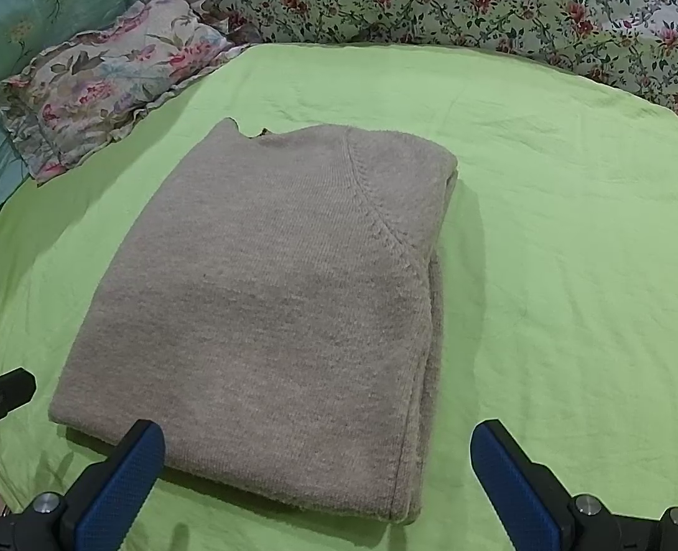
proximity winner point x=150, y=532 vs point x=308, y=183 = point x=150, y=532
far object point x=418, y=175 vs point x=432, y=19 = point x=432, y=19
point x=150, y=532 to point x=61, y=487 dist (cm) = 8.5
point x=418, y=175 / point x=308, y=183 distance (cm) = 7.5
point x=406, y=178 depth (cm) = 25.2
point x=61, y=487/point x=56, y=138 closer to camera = point x=61, y=487
